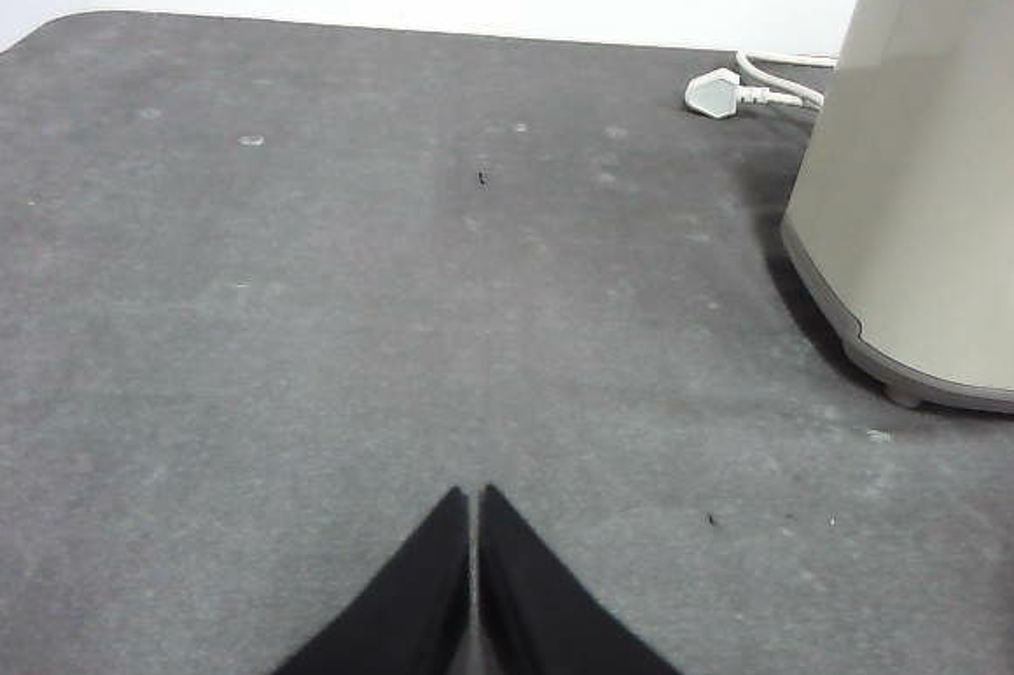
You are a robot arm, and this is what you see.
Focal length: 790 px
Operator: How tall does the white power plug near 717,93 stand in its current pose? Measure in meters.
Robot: 0.026
